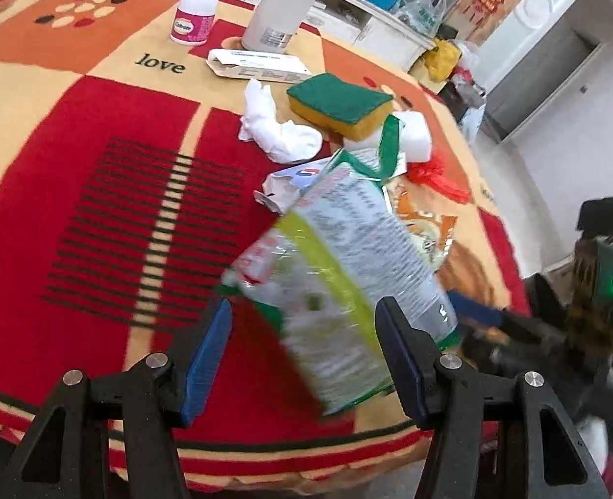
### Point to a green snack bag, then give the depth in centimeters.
(346, 283), 14.2 cm

